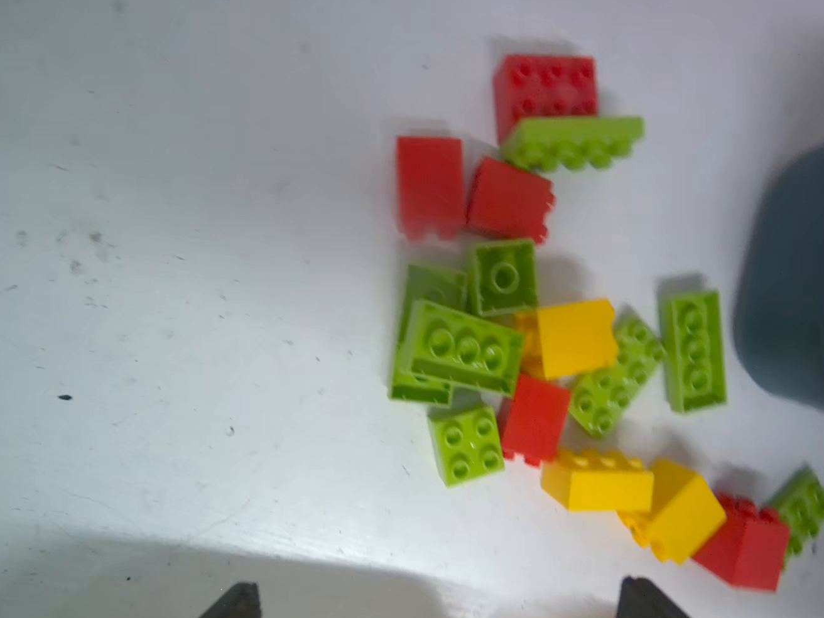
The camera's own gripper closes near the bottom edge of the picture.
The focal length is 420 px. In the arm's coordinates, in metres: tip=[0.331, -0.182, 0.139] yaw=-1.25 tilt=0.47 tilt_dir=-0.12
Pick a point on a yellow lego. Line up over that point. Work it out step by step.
Yellow lego: at (591, 481)
Where the gripper would land: (384, 457)
Offset right in the image ~ 0.100 m
Offset up in the image ~ -0.009 m
Image right, in the arm's axes = (cos(yaw), sin(yaw)) = (cos(-1.25), sin(-1.25)) = (0.315, -0.949)
Image up, in the arm's axes = (-sin(yaw), cos(yaw)) = (0.949, 0.315)
Move = offset right * image right + offset up * image up = 0.100 * (0.315, -0.949) + (-0.009) * (0.949, 0.315) = (0.023, -0.098) m
New position = tip + move = (0.331, -0.182) + (0.023, -0.098) = (0.354, -0.280) m
Distance to move = sqrt(0.023**2 + (-0.098)**2) = 0.101 m
Lined up before moving (within 0.02 m)? 0.101 >= 0.02, so no
